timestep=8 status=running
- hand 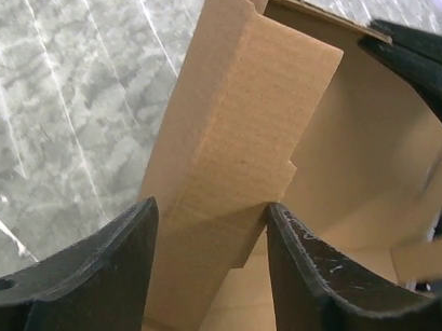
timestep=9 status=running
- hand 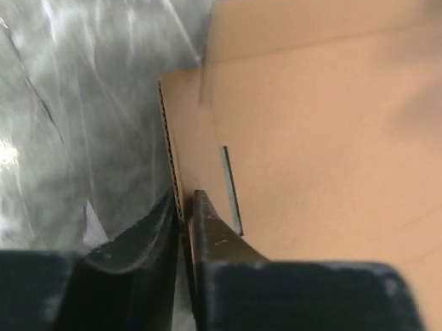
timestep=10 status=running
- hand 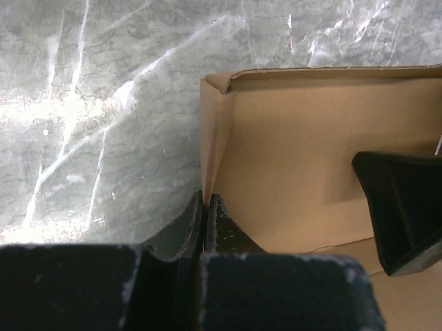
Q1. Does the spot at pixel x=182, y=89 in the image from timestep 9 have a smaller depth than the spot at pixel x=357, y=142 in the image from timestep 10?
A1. Yes.

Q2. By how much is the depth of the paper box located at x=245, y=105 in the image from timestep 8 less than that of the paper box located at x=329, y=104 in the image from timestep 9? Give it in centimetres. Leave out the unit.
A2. 7.2

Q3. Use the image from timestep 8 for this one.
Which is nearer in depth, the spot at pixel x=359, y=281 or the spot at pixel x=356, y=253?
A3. spot at pixel x=359, y=281

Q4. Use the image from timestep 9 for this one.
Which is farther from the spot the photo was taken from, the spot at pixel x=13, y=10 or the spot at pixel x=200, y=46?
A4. spot at pixel x=200, y=46

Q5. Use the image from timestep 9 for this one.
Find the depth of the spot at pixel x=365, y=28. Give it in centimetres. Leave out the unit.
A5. 20.4

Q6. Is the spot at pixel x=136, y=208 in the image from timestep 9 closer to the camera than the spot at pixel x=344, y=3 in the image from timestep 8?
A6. Yes.

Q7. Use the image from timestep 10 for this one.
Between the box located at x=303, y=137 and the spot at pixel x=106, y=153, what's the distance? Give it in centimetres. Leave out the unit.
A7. 12.0

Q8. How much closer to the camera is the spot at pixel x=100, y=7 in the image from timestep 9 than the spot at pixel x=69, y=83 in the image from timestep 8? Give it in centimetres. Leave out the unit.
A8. 8.9

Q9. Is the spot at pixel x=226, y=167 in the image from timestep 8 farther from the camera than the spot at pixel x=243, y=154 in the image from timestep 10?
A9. No.

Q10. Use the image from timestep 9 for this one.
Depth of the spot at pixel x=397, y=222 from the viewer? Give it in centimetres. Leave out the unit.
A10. 23.9

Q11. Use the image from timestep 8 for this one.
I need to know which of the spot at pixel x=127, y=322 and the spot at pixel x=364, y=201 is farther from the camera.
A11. spot at pixel x=364, y=201

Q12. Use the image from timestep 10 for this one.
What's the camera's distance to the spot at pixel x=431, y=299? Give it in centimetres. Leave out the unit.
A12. 19.1

